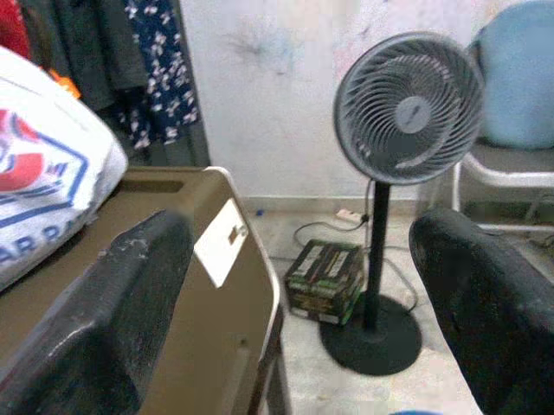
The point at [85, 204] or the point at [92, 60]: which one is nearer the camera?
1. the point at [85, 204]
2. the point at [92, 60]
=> 1. the point at [85, 204]
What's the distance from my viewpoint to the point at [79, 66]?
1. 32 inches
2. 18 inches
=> 1. 32 inches
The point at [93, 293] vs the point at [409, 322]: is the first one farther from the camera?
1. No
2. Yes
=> 1. No
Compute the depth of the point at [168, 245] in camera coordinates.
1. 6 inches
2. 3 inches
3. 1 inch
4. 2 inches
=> 2. 3 inches
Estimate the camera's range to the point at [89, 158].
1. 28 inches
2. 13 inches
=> 2. 13 inches
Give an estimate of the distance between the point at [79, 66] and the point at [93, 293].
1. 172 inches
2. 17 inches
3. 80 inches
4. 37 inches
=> 4. 37 inches
